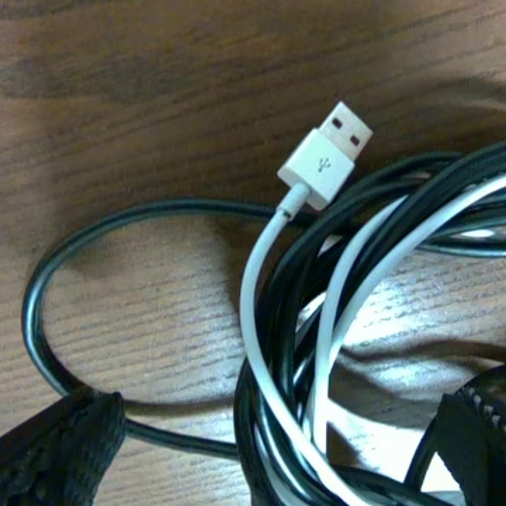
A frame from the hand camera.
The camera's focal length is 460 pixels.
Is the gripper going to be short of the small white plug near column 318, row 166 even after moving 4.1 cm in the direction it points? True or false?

false

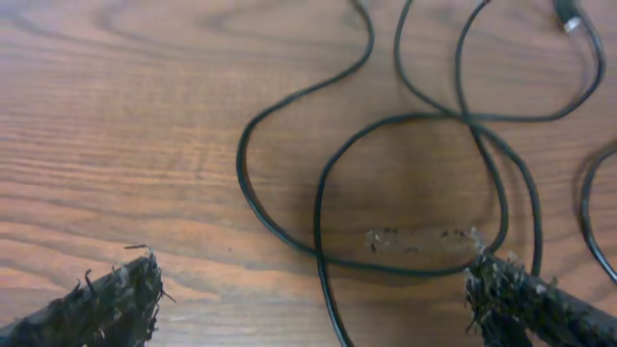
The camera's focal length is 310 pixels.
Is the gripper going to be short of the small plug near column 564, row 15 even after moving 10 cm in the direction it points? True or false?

true

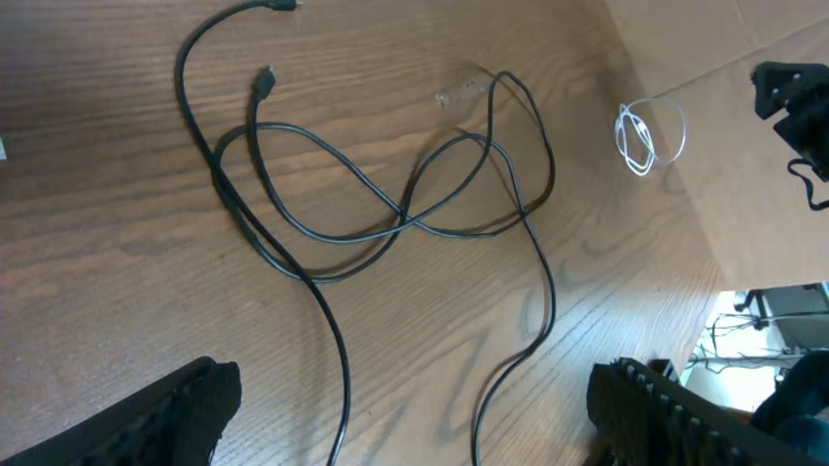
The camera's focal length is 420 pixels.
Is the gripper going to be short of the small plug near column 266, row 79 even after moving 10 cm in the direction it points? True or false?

true

